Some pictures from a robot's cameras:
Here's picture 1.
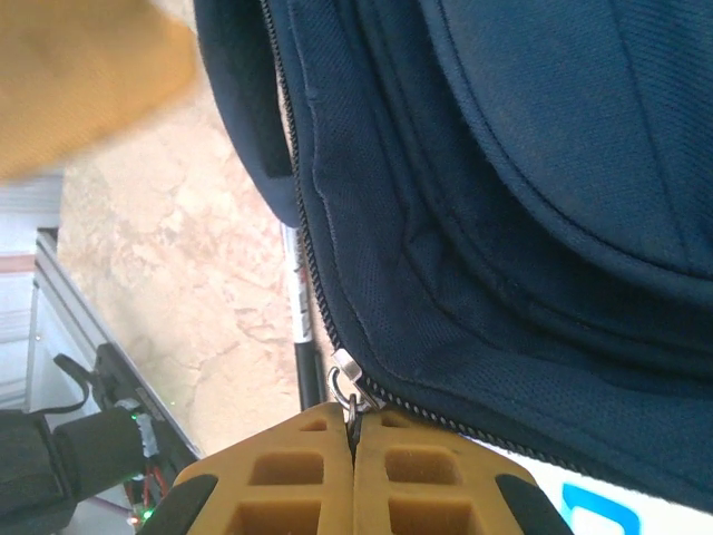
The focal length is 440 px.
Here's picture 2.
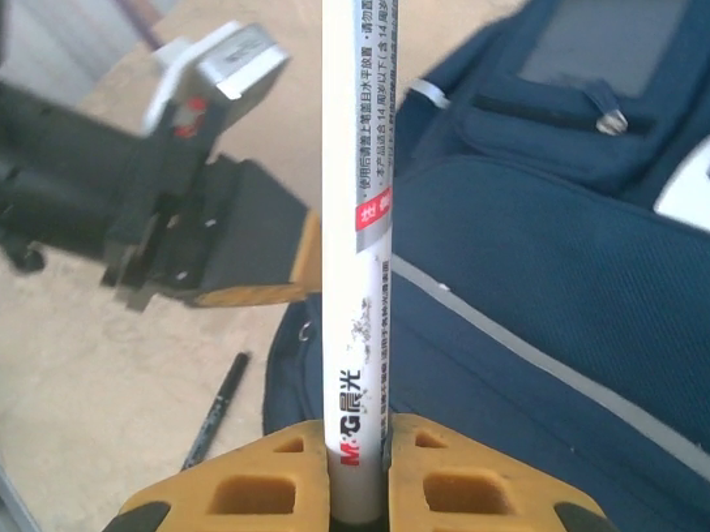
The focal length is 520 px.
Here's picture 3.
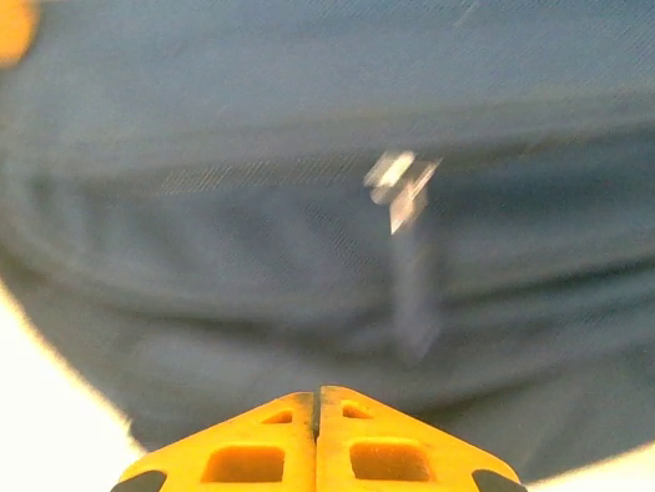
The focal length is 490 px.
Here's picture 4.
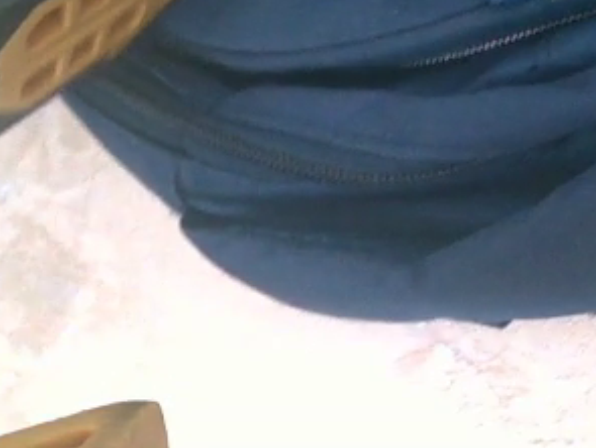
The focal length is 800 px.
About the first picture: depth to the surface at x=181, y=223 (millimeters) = 330
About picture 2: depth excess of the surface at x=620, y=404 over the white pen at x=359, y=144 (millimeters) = 142
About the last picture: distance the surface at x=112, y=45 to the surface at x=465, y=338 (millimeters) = 114
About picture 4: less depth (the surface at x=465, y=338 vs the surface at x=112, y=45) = surface at x=112, y=45
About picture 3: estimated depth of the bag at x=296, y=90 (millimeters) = 124
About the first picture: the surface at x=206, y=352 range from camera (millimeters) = 324
